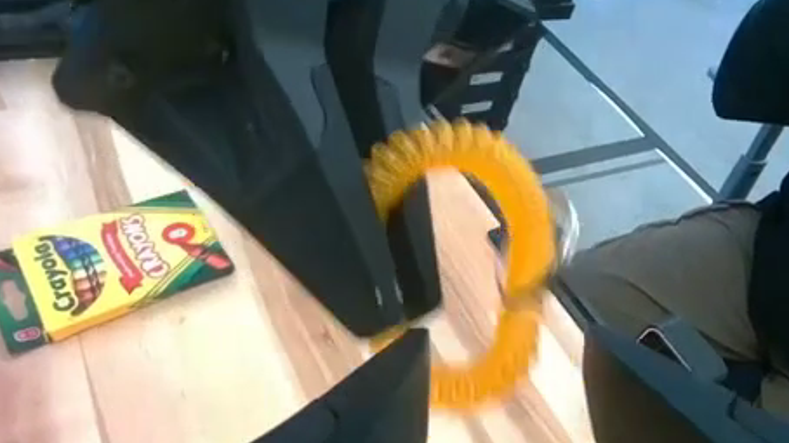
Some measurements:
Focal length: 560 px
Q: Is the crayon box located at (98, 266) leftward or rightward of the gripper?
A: Left.
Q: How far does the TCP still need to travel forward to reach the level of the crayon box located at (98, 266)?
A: 19.5 cm.
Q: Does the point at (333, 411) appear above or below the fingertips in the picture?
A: Below.
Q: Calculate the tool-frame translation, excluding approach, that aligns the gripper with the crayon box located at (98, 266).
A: 21.6 cm left; 5.9 cm down.
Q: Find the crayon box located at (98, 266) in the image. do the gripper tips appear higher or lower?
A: Lower.
